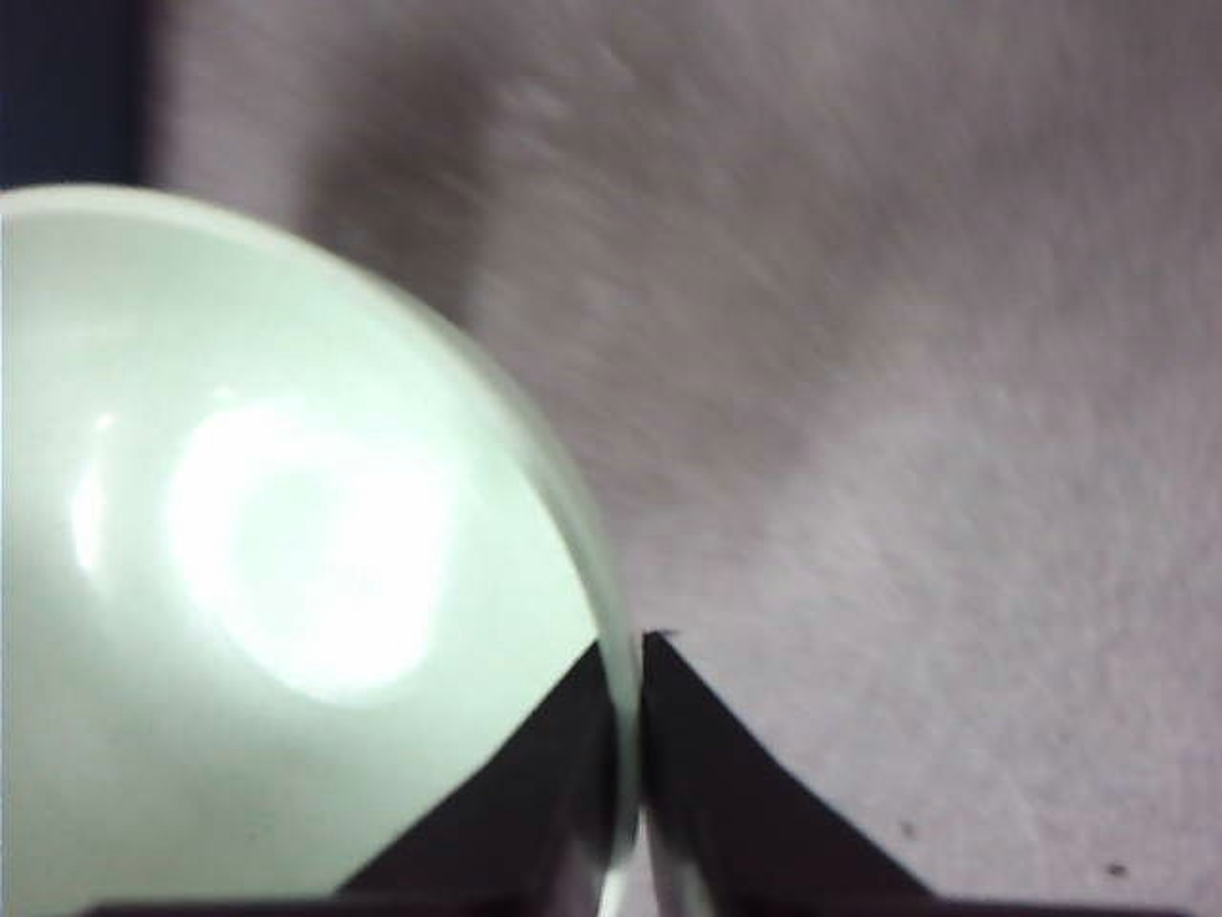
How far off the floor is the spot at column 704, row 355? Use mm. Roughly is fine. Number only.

0

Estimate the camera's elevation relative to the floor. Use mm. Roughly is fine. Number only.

208

